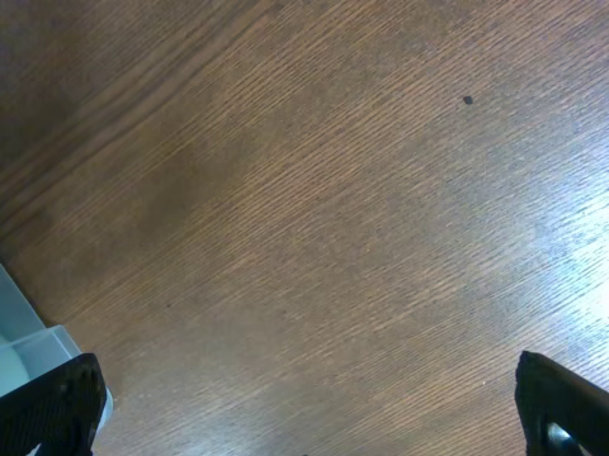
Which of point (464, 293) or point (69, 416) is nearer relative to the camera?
point (69, 416)

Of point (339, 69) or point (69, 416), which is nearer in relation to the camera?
point (69, 416)

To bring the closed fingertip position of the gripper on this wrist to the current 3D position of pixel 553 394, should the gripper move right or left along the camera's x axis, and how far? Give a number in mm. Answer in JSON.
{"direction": "right", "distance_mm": 50}

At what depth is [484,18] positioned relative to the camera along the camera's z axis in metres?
0.208

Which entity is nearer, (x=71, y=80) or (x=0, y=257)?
(x=71, y=80)

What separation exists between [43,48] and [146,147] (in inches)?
3.47

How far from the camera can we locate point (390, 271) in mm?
237

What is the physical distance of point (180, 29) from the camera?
0.762 feet

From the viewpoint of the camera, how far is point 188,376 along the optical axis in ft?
0.884

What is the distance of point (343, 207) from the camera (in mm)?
235

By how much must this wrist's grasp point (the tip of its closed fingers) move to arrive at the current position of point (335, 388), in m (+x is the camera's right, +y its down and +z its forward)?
(0.020, 0.065, 0.160)

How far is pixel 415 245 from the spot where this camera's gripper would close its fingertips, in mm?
154

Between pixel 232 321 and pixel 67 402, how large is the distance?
17.8cm

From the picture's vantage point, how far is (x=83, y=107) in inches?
9.81

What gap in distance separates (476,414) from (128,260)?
0.233m

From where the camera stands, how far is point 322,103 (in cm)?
22.7

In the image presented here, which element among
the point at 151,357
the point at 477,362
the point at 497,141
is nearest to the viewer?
the point at 497,141

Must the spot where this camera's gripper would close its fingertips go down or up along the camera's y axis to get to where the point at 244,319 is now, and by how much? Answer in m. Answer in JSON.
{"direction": "down", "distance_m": 0.023}

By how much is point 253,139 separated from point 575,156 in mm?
172

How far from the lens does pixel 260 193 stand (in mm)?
241

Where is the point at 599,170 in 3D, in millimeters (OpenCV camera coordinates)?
(152, -30, 212)

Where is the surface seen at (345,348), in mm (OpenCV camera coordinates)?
(25, 73, 250)

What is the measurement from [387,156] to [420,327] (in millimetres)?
101

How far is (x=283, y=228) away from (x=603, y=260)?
17.4cm

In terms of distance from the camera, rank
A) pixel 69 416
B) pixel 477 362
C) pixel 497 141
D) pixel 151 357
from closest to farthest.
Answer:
pixel 69 416
pixel 497 141
pixel 477 362
pixel 151 357

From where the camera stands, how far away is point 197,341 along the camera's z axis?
10.40 inches

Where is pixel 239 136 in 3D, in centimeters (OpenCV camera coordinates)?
(-3.8, -5.3, 23.7)
